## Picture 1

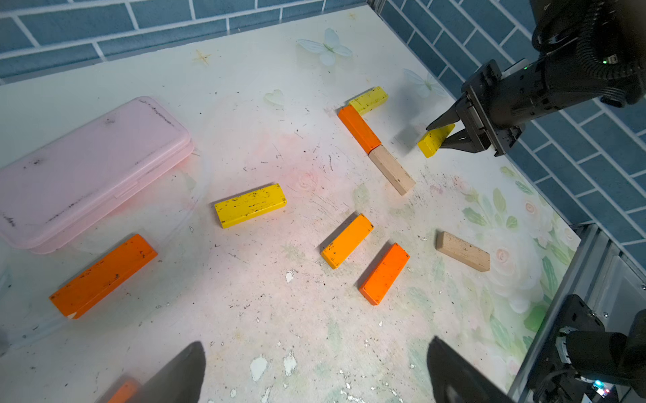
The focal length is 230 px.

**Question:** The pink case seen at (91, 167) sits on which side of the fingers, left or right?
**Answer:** left

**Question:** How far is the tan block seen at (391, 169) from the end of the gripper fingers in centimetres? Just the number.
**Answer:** 32.8

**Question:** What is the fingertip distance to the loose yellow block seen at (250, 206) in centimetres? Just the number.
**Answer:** 22.7

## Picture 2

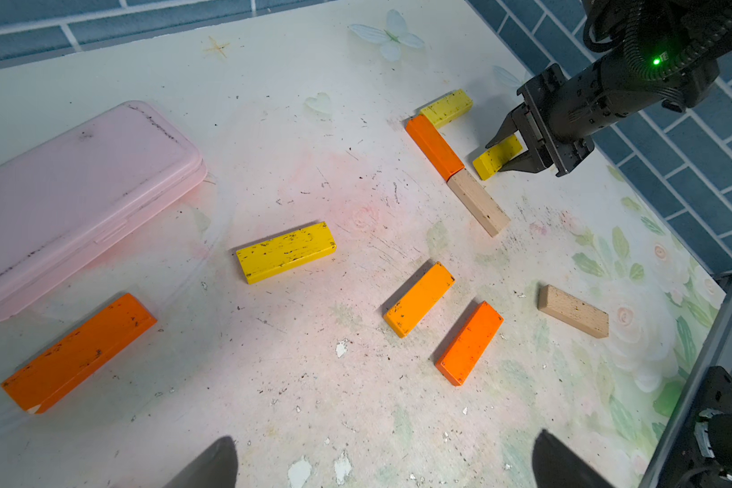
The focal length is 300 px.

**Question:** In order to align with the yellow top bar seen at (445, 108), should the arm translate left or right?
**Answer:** right

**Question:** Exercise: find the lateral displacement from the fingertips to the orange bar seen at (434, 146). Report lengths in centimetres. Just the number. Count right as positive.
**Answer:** 6.3

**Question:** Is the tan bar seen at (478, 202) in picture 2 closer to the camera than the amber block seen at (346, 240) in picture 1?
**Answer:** Nope

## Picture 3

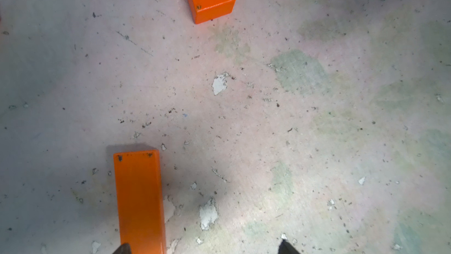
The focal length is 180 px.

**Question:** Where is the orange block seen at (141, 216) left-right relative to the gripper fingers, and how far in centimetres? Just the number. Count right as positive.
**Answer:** -4.0

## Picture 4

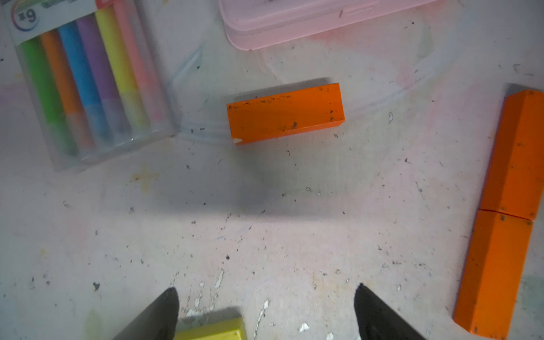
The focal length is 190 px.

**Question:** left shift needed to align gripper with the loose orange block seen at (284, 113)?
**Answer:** Nope

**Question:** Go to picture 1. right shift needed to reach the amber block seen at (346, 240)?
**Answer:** Yep

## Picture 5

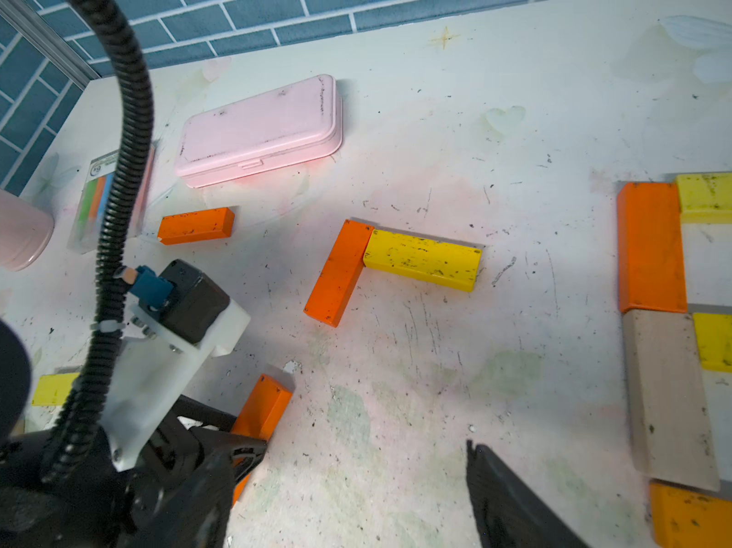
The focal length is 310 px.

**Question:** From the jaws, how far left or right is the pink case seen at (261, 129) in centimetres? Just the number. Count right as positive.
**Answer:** -9.2

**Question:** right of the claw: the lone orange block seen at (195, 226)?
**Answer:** Nope

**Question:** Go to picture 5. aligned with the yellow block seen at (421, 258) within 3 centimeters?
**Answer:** Nope

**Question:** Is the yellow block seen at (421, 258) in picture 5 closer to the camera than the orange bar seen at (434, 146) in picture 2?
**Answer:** Yep

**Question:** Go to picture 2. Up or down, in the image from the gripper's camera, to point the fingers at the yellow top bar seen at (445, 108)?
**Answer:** up

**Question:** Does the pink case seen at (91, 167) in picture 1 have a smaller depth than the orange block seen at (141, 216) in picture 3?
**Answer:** Nope

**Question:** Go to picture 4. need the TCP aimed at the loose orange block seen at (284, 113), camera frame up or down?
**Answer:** up

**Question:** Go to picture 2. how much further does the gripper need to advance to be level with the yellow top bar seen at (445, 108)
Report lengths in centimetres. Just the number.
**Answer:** 39.7

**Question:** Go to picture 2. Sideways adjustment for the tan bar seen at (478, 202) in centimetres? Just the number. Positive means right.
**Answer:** 11.5

